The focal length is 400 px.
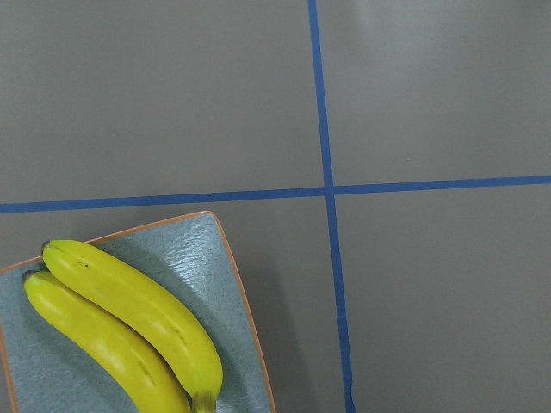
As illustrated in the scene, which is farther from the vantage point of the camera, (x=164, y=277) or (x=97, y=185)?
(x=97, y=185)

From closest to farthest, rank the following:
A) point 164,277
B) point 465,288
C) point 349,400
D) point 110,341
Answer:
point 110,341 → point 164,277 → point 349,400 → point 465,288

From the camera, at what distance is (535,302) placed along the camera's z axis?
0.452 meters

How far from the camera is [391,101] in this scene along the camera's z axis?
0.478 m

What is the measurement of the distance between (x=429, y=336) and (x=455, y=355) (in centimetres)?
3.5

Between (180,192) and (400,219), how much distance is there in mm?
250

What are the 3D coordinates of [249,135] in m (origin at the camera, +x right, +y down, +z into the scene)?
(-0.030, -0.083, 0.457)

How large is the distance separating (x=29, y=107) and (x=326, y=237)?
1.183 ft

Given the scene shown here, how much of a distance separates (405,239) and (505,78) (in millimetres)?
245

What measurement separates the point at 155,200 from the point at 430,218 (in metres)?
0.310

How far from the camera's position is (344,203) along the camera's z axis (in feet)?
1.487

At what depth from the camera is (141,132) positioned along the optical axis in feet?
1.471

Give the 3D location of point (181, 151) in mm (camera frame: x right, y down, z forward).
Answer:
(-106, -63, 448)

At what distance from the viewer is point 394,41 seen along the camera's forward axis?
1.613 feet

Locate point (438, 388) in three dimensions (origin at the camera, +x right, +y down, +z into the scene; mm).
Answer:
(175, 194, 428)

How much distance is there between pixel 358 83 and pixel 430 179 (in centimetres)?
14.1

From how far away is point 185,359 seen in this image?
338 millimetres

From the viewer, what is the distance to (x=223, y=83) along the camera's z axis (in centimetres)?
46.5

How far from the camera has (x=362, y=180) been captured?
1.507ft

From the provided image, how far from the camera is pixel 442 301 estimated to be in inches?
17.46

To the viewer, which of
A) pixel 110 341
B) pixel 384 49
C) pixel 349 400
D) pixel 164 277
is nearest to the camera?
pixel 110 341

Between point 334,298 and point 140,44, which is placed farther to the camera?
point 140,44

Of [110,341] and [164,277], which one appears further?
[164,277]
